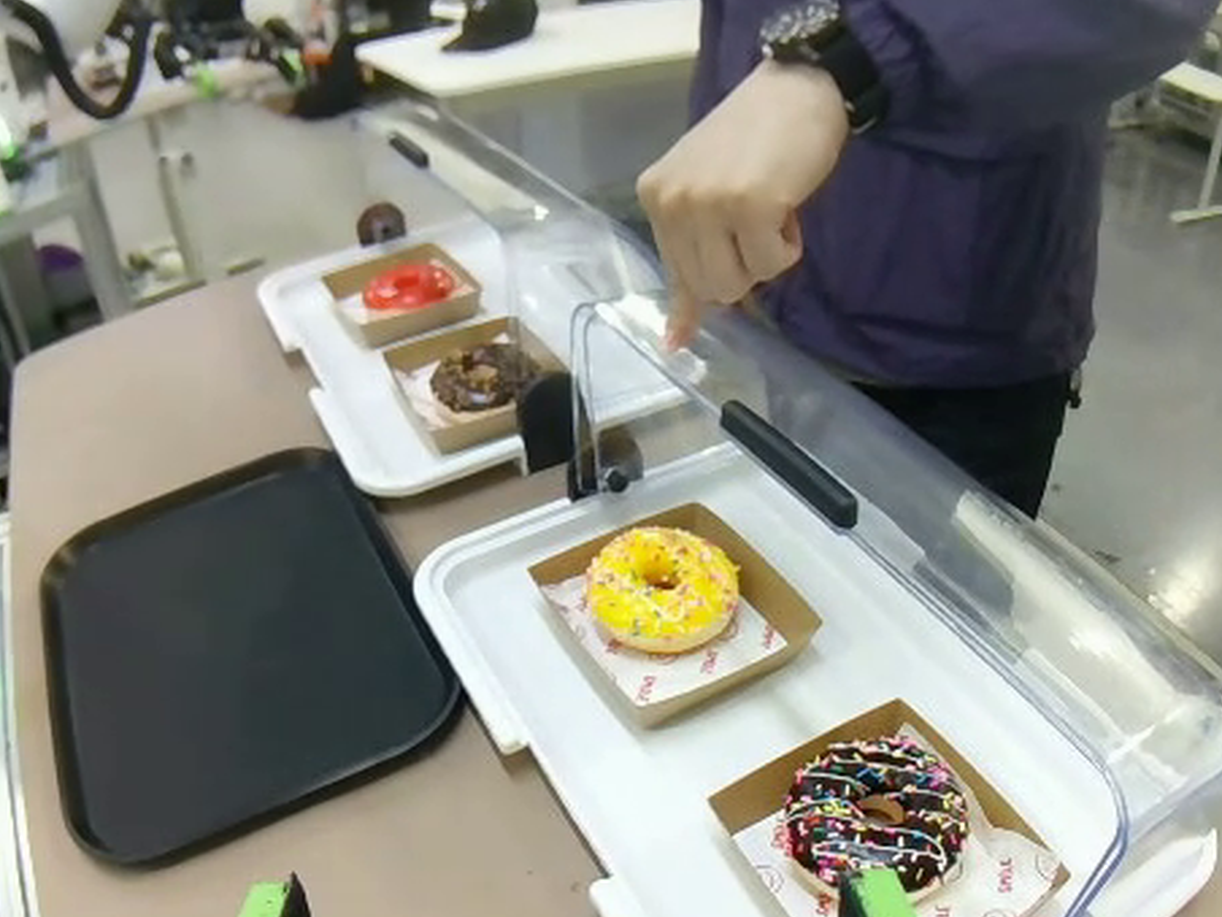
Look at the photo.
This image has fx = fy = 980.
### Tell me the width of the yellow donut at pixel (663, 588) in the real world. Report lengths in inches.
approx. 3.5 inches

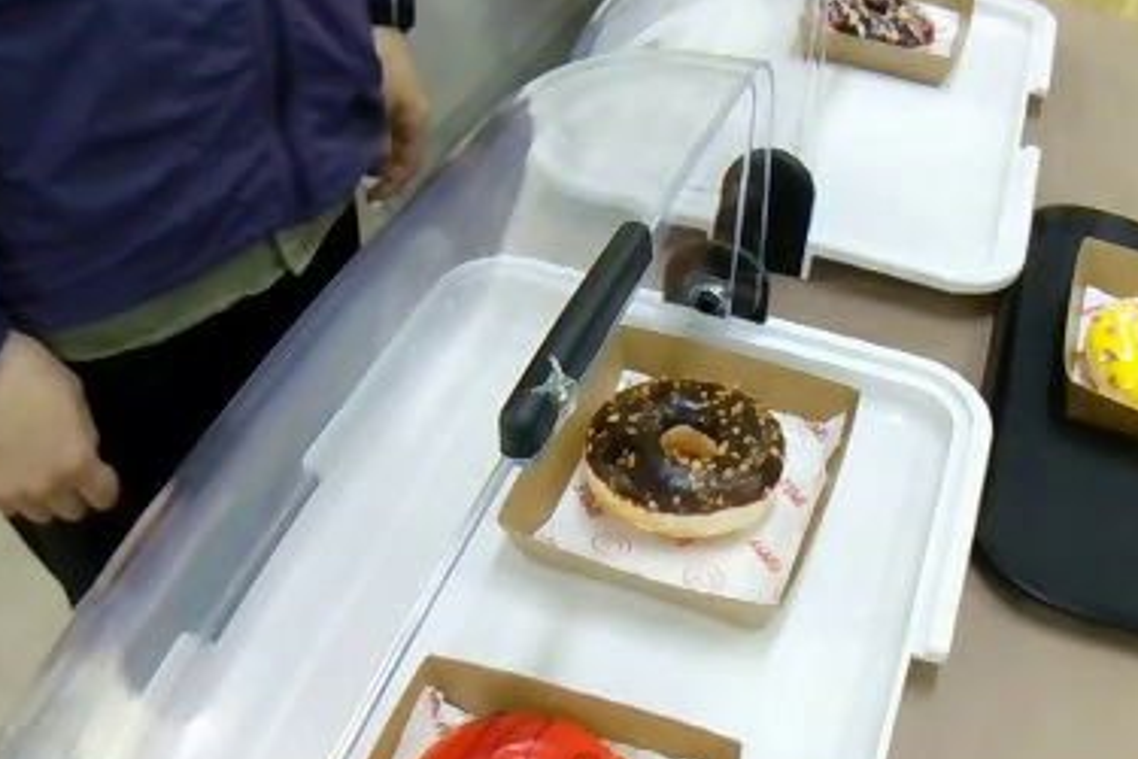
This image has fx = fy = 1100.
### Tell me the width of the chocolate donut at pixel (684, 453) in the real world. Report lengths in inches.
approx. 3.6 inches

